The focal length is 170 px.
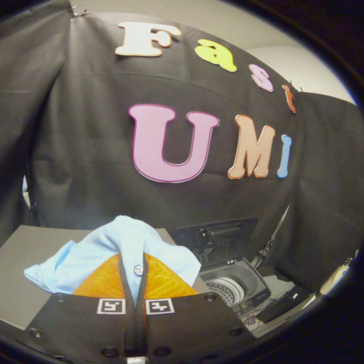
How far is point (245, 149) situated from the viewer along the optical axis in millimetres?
656

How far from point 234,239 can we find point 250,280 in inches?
9.24

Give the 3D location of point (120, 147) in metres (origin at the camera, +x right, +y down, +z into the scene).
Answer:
(-0.194, -0.135, 0.504)

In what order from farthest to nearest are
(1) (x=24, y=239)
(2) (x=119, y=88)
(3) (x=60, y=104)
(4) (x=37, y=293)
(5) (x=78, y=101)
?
(2) (x=119, y=88) → (5) (x=78, y=101) → (3) (x=60, y=104) → (1) (x=24, y=239) → (4) (x=37, y=293)

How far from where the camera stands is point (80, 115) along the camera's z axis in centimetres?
40.4

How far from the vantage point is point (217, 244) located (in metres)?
0.505

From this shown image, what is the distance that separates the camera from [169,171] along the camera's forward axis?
588 mm

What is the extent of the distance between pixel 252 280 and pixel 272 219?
1.920 feet

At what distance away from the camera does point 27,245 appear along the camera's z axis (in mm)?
192

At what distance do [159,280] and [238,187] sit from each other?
0.696m

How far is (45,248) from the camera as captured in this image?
0.210 meters

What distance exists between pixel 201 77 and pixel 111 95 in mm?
356

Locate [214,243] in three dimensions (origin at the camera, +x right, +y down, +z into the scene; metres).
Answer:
(0.116, 0.223, 0.497)

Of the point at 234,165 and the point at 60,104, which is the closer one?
the point at 60,104

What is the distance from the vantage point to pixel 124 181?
544 millimetres

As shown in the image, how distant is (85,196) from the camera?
486mm
